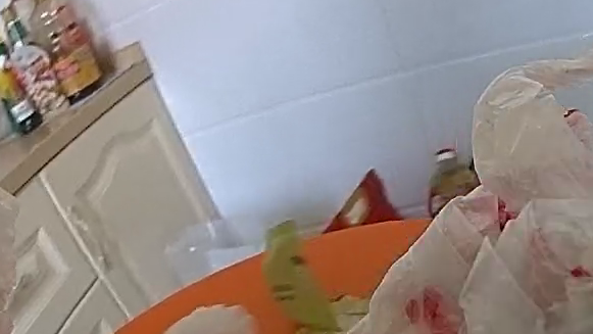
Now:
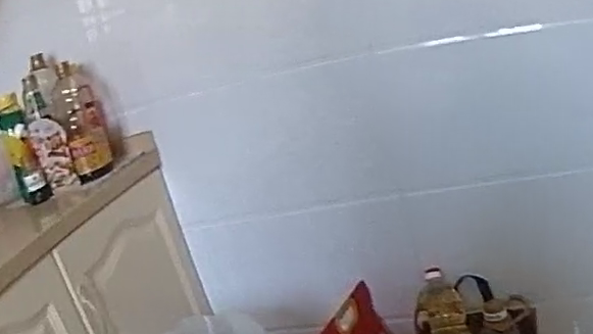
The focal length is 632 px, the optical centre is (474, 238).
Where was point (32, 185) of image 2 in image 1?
[20, 115]
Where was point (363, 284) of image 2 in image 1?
[374, 173]
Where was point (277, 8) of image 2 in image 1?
out of view
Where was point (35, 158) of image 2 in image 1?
[21, 87]
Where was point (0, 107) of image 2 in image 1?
out of view
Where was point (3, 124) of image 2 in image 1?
out of view
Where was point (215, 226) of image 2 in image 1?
[215, 129]
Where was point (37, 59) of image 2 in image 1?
out of view
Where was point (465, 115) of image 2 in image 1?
out of view
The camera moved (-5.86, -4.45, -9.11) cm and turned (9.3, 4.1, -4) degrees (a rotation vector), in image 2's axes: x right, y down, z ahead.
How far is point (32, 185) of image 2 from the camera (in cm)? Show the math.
Same point in image 1: (20, 115)
Lens distortion: too large to triangulate
Depth by eye ≈ 109.2 cm
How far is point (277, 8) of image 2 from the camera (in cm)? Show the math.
Same point in image 1: out of view, so can't triangulate
Depth by eye ≈ 116.2 cm
